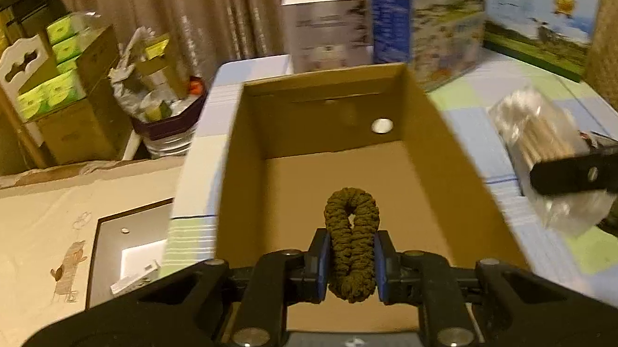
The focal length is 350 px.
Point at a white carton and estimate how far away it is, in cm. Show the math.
Position in the image: (323, 25)
Opposite edges: (282, 30), (371, 22)
Apparent span = sqrt((371 - 282)**2 + (30 - 22)**2) = 89 px
Physical span ~ 14.4 cm
Distance = focal length * physical span / apparent span = 350 * 14.4 / 89 = 56.6 cm
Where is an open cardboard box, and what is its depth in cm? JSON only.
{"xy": [461, 156], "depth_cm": 30.7}
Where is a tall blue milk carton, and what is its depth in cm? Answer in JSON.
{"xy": [428, 3], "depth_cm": 50.3}
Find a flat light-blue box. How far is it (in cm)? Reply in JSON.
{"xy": [541, 16], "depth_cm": 62.4}
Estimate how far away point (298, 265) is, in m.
0.102
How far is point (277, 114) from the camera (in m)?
0.452
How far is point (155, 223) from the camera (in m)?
0.669
